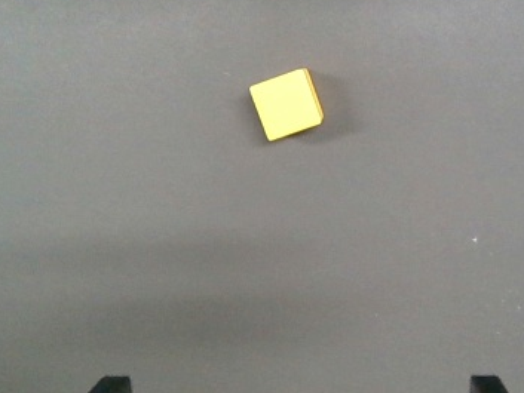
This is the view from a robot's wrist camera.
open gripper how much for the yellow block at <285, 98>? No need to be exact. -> 2 in
